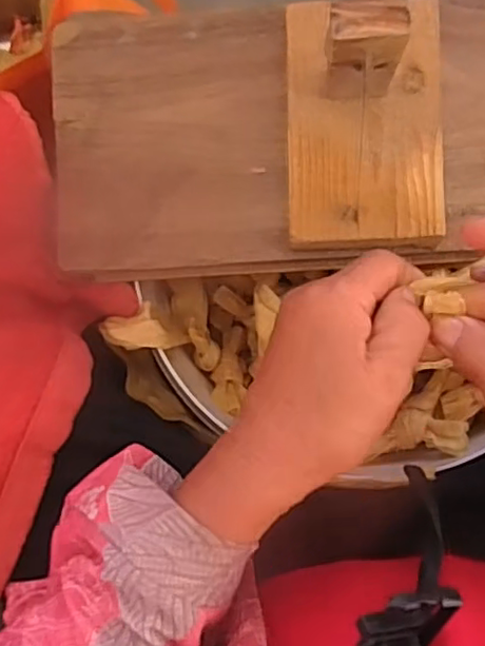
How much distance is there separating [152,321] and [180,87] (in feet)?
0.478

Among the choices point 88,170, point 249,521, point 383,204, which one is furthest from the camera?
point 88,170

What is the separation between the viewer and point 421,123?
0.370 meters

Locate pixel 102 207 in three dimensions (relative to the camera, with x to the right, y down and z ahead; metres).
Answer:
(-0.084, -0.071, 0.408)

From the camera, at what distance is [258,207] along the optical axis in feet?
1.297

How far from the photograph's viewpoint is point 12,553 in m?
0.359

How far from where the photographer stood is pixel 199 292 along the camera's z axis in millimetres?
486

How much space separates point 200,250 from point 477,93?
0.632 feet

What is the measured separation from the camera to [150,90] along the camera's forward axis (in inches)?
16.10

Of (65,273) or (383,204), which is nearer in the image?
(383,204)

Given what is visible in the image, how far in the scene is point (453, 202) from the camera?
1.271 feet

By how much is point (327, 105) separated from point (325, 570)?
258mm

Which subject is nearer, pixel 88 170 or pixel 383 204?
pixel 383 204

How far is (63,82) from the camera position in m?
0.411

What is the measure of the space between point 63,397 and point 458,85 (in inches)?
11.52

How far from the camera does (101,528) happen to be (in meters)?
0.293

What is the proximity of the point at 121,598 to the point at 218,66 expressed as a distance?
0.992ft

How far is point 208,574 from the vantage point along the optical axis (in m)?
0.274

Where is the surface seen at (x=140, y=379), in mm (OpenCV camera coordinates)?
(-71, 41, 470)

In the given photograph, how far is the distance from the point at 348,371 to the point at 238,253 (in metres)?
0.151

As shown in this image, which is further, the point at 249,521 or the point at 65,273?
the point at 65,273

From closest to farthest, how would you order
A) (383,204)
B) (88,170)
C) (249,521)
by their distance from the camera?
(249,521) < (383,204) < (88,170)

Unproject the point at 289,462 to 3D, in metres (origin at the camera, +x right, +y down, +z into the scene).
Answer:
(0.020, 0.058, 0.268)
